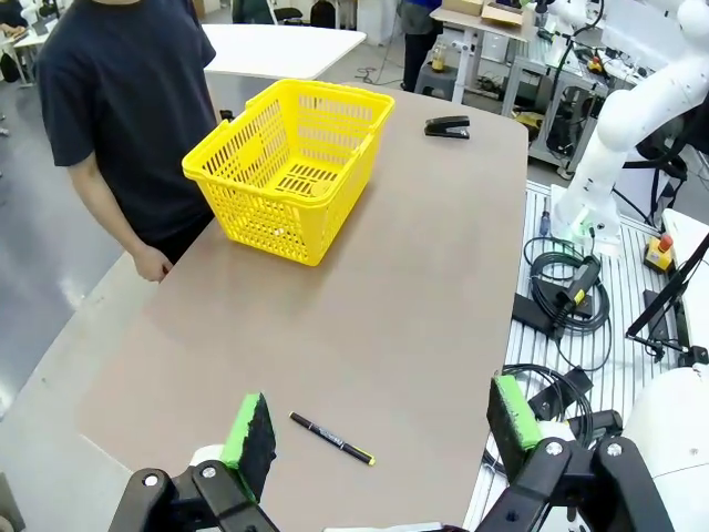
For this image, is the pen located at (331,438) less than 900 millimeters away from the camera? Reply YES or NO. YES
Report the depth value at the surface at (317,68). 1275 millimeters
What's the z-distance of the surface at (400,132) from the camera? 990 millimeters
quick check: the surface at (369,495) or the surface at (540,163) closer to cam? the surface at (369,495)
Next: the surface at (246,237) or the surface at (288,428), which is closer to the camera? the surface at (288,428)
